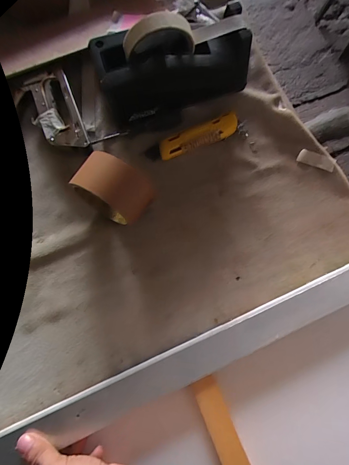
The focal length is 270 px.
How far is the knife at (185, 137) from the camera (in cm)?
40.5
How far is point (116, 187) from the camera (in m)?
0.304
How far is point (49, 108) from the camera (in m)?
0.384
